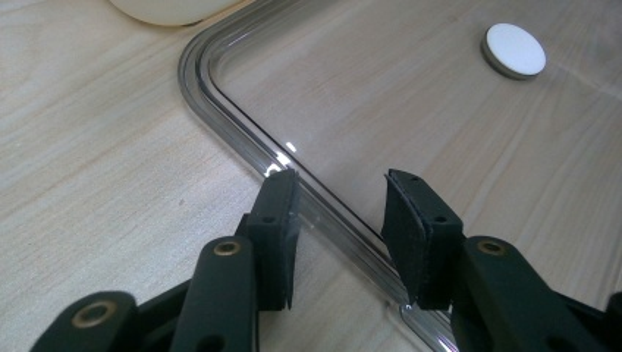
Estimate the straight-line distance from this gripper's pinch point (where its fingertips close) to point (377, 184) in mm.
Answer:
23

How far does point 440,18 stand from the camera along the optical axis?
7.07 inches

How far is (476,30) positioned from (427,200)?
0.498 feet

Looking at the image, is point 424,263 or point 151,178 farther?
point 151,178

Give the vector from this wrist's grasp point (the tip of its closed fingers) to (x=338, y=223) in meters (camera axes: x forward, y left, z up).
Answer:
(0.004, 0.000, -0.010)

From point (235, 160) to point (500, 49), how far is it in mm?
153

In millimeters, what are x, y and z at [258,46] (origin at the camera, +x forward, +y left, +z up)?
(143, 24, 59)

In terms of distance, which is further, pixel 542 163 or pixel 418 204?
pixel 542 163

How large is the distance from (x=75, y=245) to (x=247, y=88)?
0.269ft

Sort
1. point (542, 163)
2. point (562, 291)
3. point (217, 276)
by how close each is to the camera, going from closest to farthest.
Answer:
point (217, 276) < point (562, 291) < point (542, 163)

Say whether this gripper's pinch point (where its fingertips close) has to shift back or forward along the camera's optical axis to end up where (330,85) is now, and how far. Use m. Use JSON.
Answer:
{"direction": "forward", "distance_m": 0.029}

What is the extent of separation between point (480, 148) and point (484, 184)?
18 mm

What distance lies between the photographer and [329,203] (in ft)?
0.39

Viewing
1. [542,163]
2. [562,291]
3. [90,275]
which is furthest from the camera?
[542,163]

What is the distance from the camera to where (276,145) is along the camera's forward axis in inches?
4.92

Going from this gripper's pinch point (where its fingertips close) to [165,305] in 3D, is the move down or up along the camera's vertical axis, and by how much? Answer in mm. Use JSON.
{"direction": "down", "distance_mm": 17}

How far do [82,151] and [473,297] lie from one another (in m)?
0.12

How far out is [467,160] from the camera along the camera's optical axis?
14.2cm

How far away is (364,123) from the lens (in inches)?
5.44

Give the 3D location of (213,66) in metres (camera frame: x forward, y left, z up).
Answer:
(0.134, 0.041, 0.046)

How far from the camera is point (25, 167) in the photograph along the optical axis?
103 millimetres

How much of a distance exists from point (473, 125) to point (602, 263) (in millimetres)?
79

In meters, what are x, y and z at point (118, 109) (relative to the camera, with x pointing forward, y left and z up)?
(0.117, 0.072, 0.025)

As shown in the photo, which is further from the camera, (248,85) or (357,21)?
(357,21)

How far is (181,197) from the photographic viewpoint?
0.11 meters

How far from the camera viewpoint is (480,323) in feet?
0.21

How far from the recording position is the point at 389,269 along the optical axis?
11.4 centimetres
